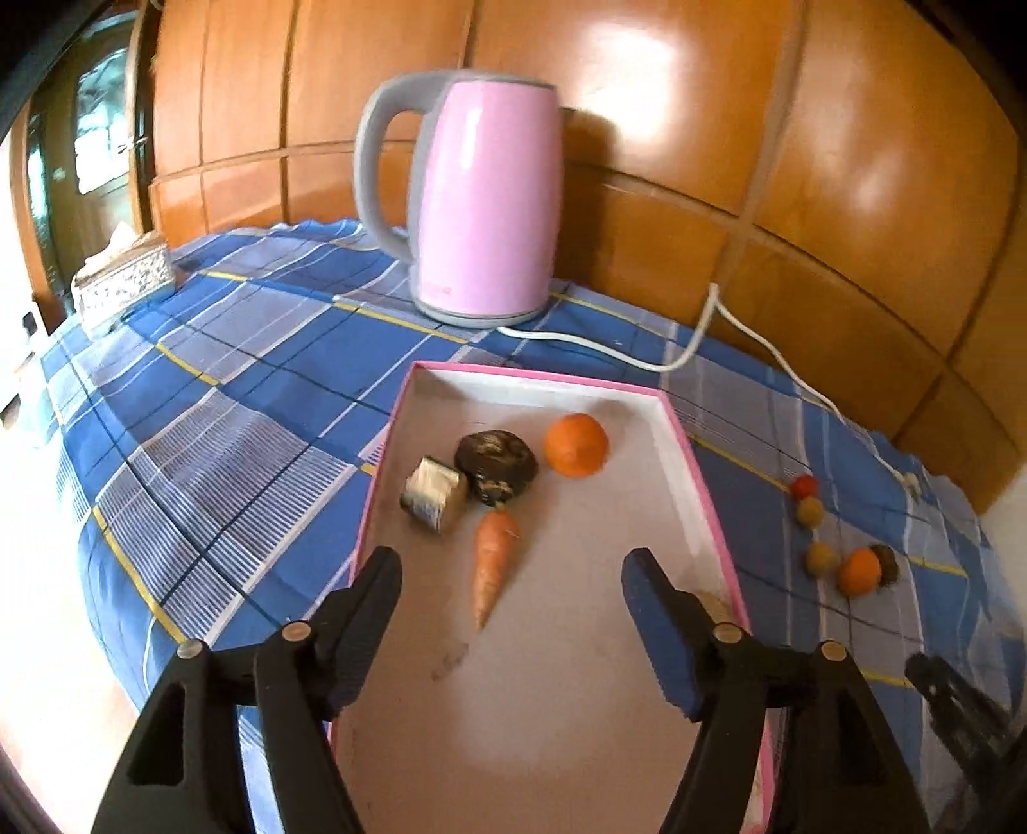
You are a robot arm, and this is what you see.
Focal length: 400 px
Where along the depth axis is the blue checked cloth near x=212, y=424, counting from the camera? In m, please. 0.237 meters
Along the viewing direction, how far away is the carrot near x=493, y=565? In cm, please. 18.2 centimeters
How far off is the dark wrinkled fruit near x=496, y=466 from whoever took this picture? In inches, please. 8.4 inches
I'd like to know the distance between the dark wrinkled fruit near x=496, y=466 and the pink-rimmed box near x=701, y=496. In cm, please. 12.4 centimeters
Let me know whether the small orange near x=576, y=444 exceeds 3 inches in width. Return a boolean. false
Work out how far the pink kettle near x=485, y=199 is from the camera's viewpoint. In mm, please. 275 millimeters
